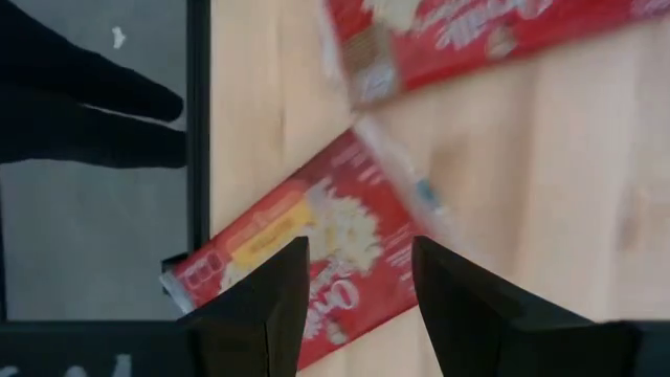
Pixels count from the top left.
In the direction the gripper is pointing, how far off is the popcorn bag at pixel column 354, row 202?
~8.4 cm.
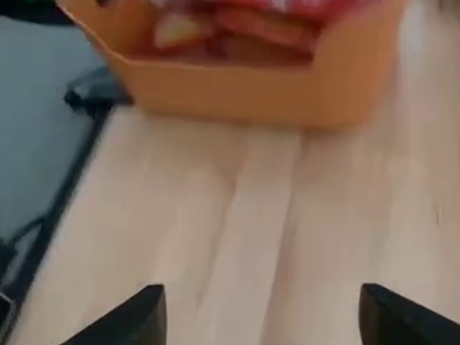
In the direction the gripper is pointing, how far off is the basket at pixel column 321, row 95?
~26.3 cm.
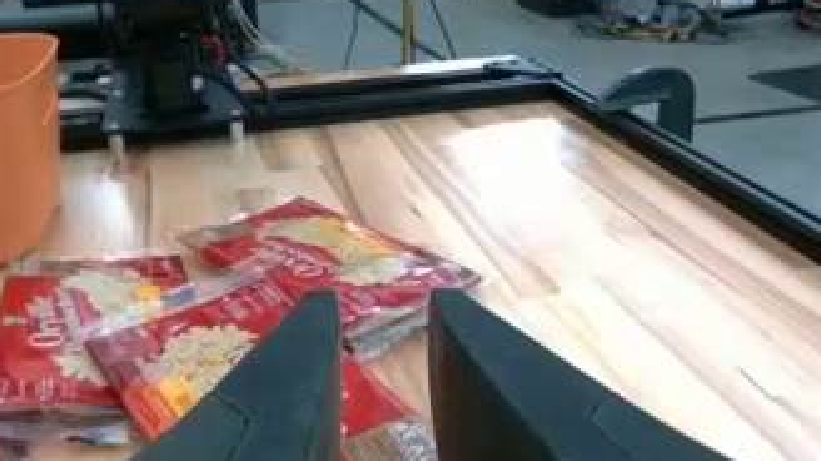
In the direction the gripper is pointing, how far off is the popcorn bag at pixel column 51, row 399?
~20.9 cm.
